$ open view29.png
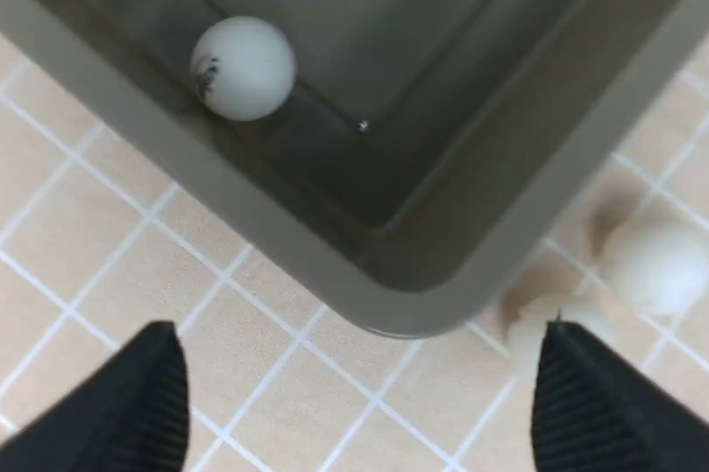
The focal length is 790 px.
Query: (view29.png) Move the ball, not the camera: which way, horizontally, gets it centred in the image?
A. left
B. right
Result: B.
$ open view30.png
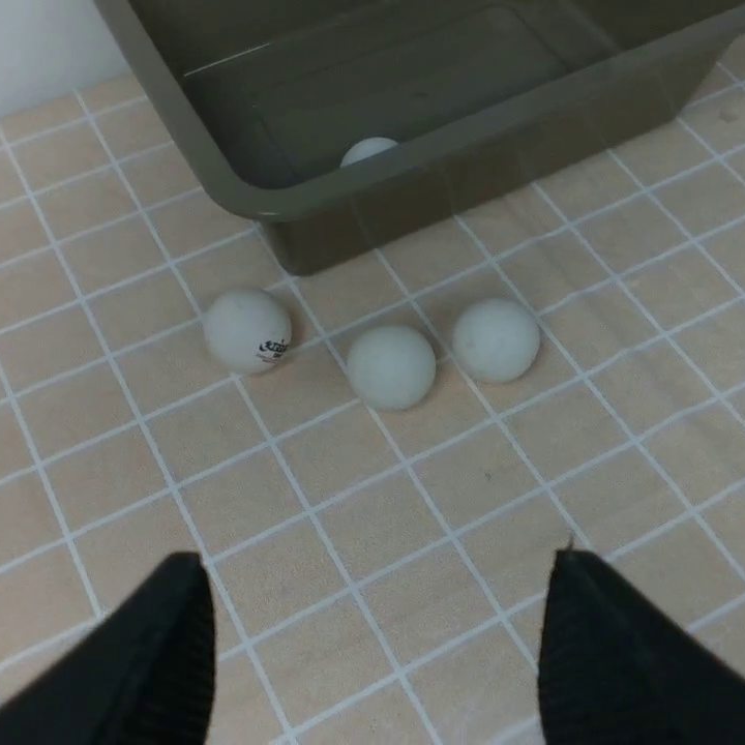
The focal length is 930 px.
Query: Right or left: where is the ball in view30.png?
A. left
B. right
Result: A.
